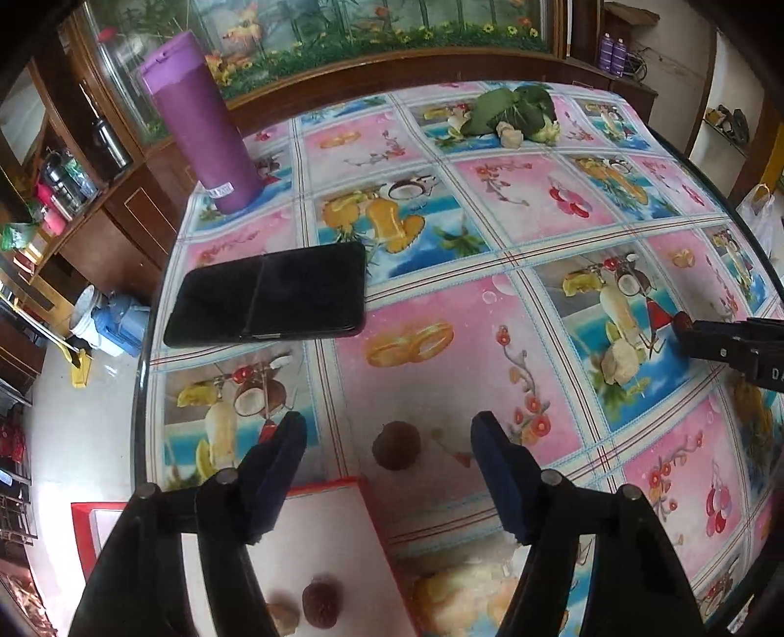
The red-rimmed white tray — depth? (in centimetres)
approximately 13.4 cm
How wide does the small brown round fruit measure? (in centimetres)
approximately 2.5 cm
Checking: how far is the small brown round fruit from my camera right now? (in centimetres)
approximately 15.8 cm
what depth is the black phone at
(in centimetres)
approximately 20.1 cm
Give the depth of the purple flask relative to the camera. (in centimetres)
approximately 19.5 cm
